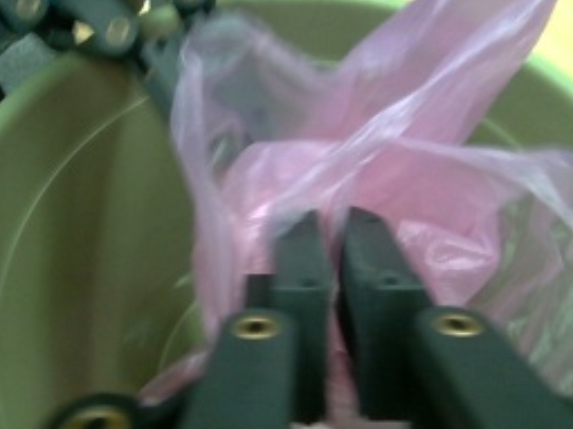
Along the camera's viewing axis, the surface at [99, 39] is 14.7 cm out.
Along the camera's viewing axis, the surface at [23, 261] is 17.1 cm out.
Along the camera's viewing axis, the surface at [108, 306] is 23.0 cm out.
Along the camera's viewing axis, the surface at [16, 308] is 16.6 cm out.
Along the camera's viewing axis, the surface at [167, 263] is 26.0 cm out.
Along the camera's viewing axis, the surface at [308, 207] is 10.1 cm out.
The camera is separated from the surface at [19, 252] by 16.9 cm.
